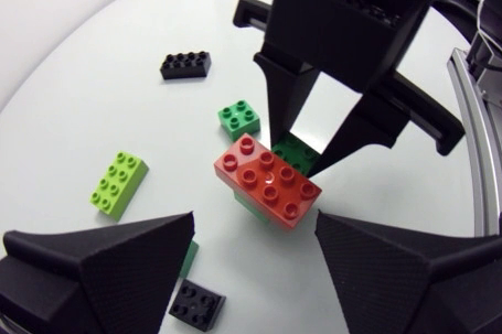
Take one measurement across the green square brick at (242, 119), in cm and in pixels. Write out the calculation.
Real span: about 3.5 cm
Endpoints: (224, 129), (257, 113)
Span in pixels = sqrt((257 - 224)^2 + (129 - 113)^2) = 37 px
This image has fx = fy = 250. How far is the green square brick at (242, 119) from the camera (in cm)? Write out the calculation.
Depth = focal length * real span / span in pixels = 250 * 3.5 / 37 = 23.6 cm
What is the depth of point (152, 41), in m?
0.385
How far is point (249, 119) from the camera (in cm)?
23.7
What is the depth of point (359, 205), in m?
0.201
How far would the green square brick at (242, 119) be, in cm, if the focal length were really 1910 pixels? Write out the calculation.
Depth = focal length * real span / span in pixels = 1910 * 3.5 / 37 = 180.7 cm
